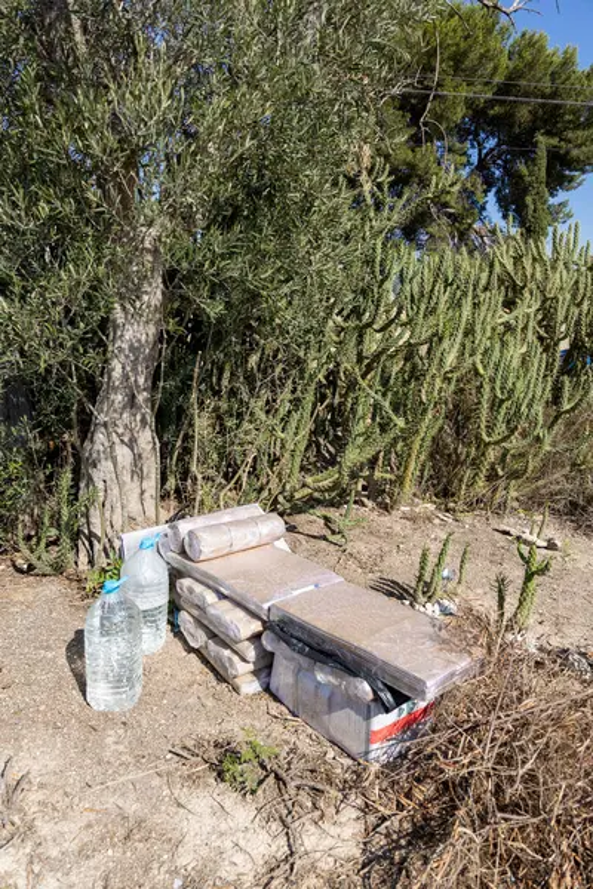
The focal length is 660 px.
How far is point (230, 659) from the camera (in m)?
3.041
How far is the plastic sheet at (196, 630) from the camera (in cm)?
327.5
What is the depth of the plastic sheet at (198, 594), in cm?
321.3
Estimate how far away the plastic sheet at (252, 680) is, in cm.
302.0
